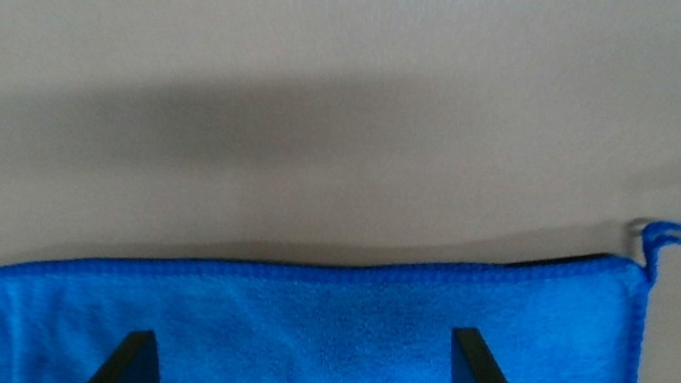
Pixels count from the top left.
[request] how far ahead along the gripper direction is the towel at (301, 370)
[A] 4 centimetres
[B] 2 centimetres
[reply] A
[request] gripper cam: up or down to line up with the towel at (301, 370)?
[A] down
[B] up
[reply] A
